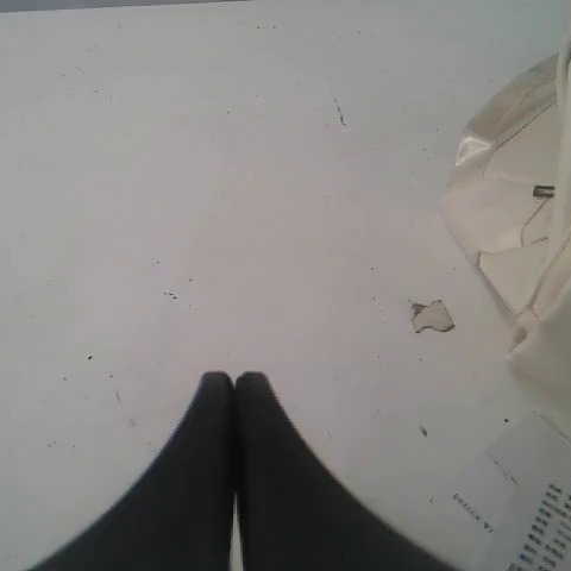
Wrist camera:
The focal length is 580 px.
I need to know which of the small chip located at (430, 314) and the printed label located at (548, 506) is closer to the gripper fingertips.
=> The printed label.
